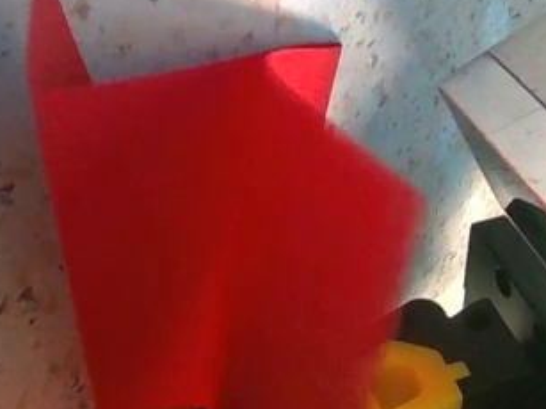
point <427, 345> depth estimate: 5.9 in
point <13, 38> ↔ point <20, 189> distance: 0.7 in
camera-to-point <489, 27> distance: 7.0 in
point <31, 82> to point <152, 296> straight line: 1.5 in
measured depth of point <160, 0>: 3.5 in
